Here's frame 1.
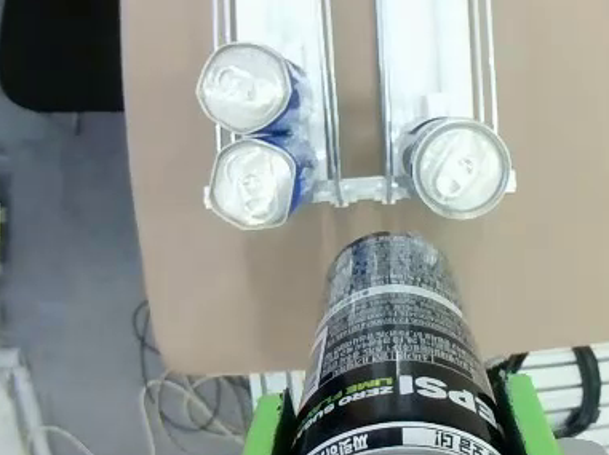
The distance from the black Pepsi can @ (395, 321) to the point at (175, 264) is 36.2 centimetres.
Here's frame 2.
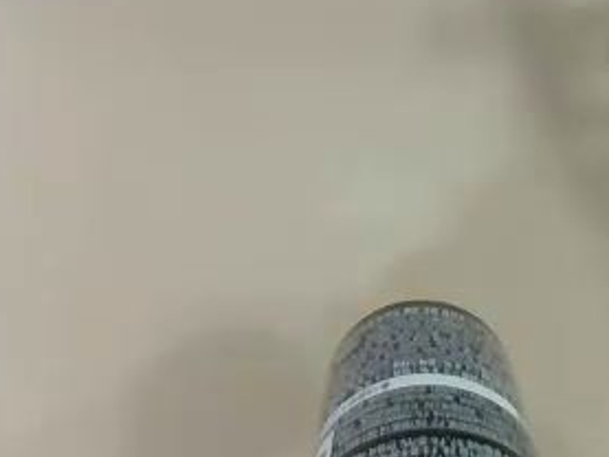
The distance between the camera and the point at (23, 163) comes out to 32.2 centimetres.
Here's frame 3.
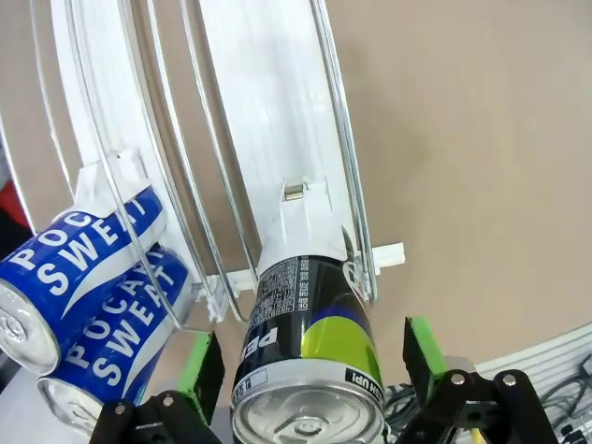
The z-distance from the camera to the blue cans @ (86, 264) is 13.2 centimetres.
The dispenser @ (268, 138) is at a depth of 20.5 centimetres.
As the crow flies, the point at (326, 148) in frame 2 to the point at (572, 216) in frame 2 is 9.6 centimetres.
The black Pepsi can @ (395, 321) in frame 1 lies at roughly 14.3 centimetres from the camera.
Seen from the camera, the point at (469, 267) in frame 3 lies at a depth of 24.1 centimetres.
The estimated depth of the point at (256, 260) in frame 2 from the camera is 30.9 centimetres.
